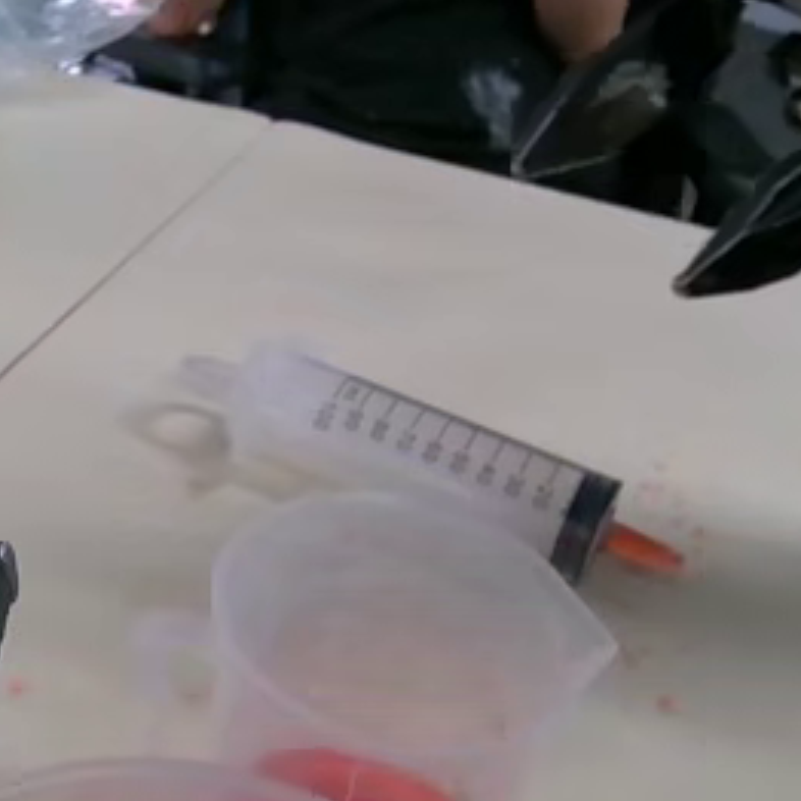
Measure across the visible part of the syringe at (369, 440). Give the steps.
True span ≈ 18.5 cm
Opposite edges: (184, 373), (680, 555)
Span in pixels = √((680 - 184)² + (555 - 373)²) = 528 px
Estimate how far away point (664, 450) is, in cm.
45.1
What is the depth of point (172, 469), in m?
0.39
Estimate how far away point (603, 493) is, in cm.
36.9
